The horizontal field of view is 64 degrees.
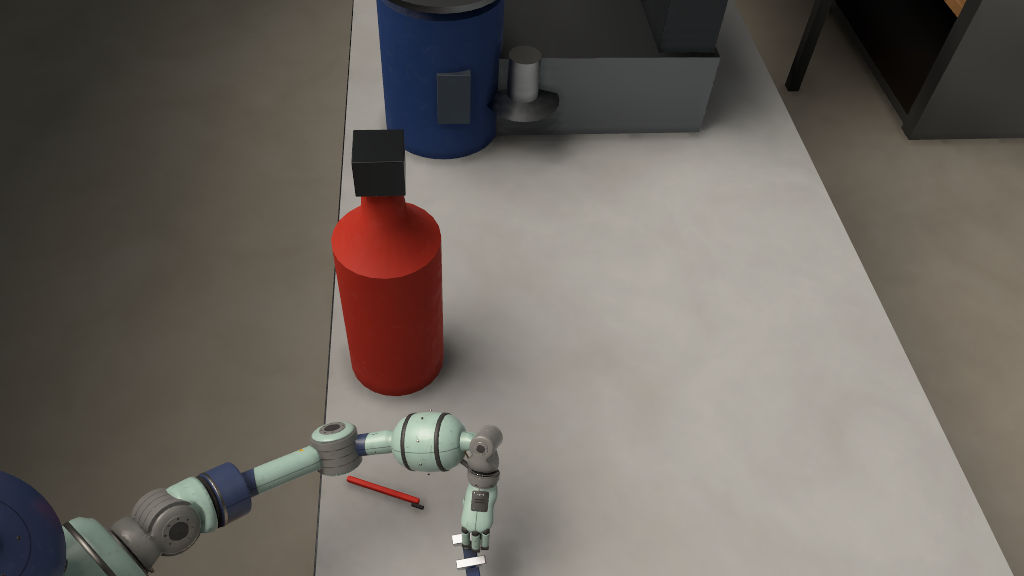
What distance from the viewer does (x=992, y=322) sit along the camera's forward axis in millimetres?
3464

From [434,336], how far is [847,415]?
1072 millimetres

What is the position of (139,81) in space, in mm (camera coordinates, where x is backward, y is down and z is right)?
(-4232, -1058, -1909)

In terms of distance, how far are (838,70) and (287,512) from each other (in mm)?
3732

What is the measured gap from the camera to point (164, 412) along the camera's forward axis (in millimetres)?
2985

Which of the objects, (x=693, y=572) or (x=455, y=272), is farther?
(x=455, y=272)

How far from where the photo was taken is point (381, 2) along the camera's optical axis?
2353 millimetres

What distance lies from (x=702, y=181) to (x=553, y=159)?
1.597 feet

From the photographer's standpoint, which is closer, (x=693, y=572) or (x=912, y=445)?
(x=693, y=572)

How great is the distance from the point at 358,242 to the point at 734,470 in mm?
1044

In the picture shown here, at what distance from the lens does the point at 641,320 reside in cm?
228.0

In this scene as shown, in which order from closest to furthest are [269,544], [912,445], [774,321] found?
[912,445], [774,321], [269,544]

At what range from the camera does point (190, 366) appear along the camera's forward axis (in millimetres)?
3119

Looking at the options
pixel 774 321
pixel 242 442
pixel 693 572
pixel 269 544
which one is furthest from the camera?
pixel 242 442

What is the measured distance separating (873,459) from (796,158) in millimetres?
1131

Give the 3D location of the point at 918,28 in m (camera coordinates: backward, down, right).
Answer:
(-4.794, -1.506, 2.359)

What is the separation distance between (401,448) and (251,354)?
5.658 ft

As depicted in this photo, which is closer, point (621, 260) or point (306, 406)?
point (621, 260)

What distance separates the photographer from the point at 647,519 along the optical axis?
1.899 m

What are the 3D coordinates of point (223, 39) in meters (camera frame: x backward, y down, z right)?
(-4.510, -1.357, -1.575)

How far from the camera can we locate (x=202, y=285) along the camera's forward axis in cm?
337.8

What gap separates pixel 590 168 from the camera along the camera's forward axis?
2682 millimetres

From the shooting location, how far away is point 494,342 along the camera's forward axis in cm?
220.6
